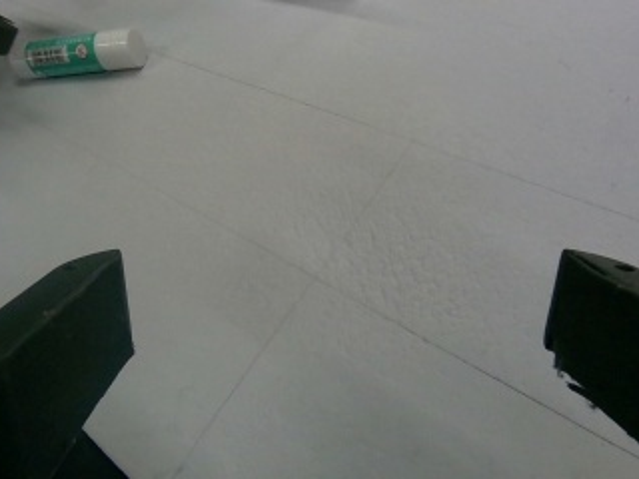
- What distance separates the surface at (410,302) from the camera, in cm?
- 18.8cm
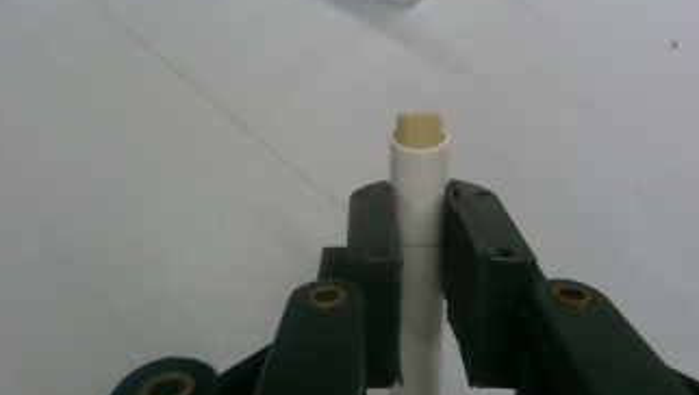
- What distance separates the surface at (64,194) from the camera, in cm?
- 22.0cm
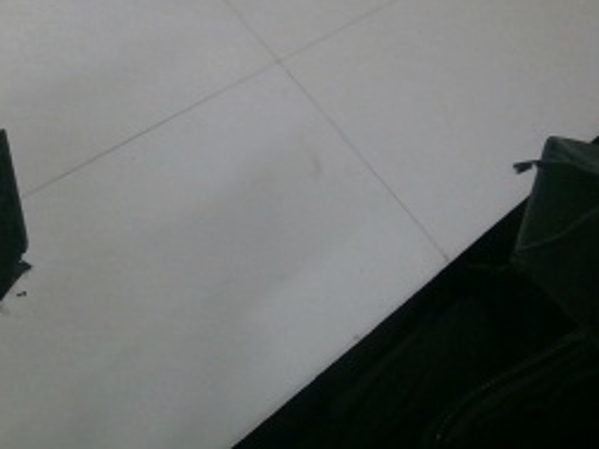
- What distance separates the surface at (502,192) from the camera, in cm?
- 22.7cm
